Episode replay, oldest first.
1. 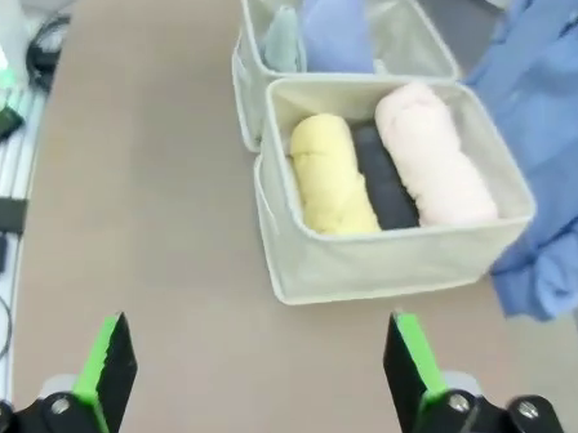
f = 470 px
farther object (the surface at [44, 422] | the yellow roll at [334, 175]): The yellow roll at [334, 175].
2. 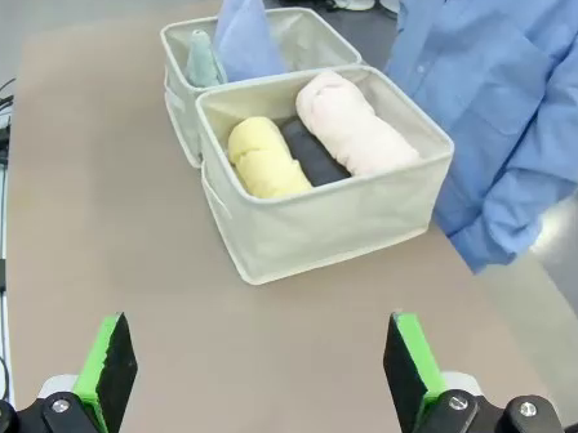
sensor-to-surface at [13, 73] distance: 236.4 centimetres.
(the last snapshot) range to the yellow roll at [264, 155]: 61.0 centimetres.
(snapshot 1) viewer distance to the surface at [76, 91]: 65.1 centimetres.
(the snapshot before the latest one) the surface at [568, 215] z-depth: 61.2 centimetres.
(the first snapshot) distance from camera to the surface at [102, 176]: 57.9 centimetres.
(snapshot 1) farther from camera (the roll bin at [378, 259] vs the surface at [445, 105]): The surface at [445, 105].
